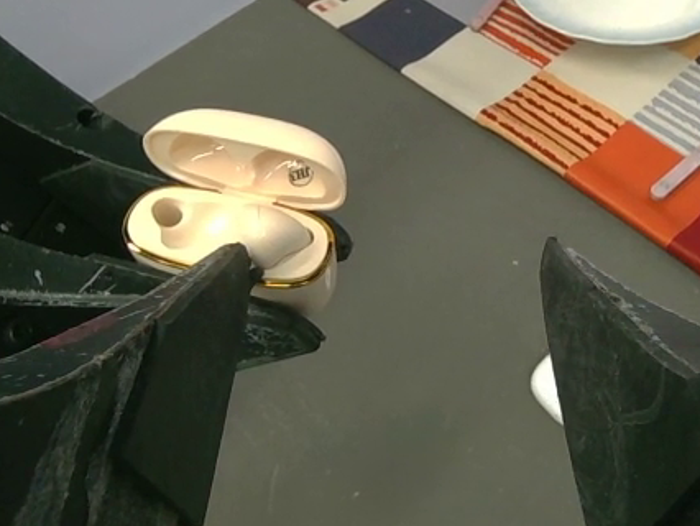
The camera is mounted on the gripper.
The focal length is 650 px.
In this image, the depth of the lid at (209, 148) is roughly 0.165 metres.
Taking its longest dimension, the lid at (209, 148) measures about 0.051 metres.
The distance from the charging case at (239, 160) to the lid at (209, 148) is 0.008 metres.
